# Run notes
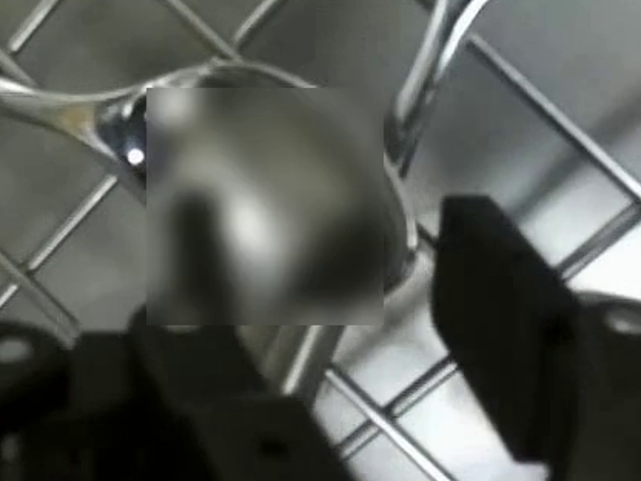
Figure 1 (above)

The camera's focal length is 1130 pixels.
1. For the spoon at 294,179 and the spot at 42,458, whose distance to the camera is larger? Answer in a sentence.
Between the spoon at 294,179 and the spot at 42,458, the object deeper in the scene is the spoon at 294,179.
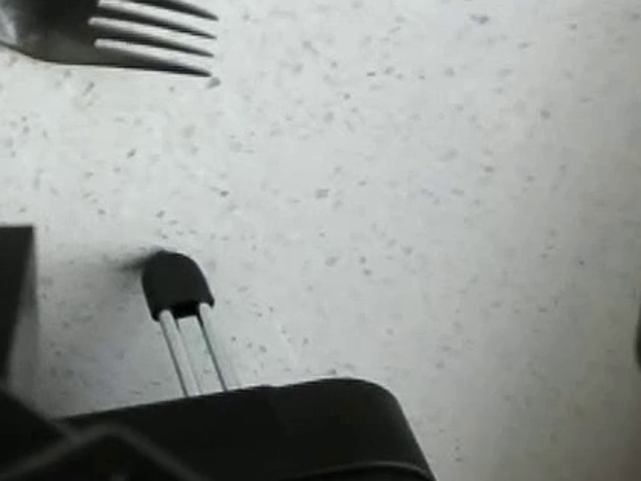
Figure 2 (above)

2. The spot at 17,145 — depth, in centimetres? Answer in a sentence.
The estimated depth of the spot at 17,145 from the camera is 30.3cm.
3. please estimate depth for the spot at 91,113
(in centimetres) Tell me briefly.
The depth at the spot at 91,113 is 30.5cm.
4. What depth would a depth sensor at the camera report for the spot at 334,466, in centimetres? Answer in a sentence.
The distance between the camera and the spot at 334,466 comes out to 29.6cm.
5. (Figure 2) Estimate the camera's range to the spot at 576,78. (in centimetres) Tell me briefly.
The camera is separated from the spot at 576,78 by 37.1cm.
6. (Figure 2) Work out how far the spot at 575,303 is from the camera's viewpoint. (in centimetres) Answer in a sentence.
The range from the camera to the spot at 575,303 is 44.8cm.
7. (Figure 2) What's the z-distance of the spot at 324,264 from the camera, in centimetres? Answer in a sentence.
From where the picture was taken, the spot at 324,264 is about 38.2cm away.
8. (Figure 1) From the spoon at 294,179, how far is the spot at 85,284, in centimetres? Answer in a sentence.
The Euclidean distance from the spoon at 294,179 to the spot at 85,284 measures 7.3cm.
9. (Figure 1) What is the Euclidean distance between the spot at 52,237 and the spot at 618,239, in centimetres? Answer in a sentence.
In the real scene, the spot at 52,237 and the spot at 618,239 are separated by 9.6cm, point to point.
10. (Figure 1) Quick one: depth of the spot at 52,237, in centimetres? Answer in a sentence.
The distance between the lens and the spot at 52,237 is 20.5cm.
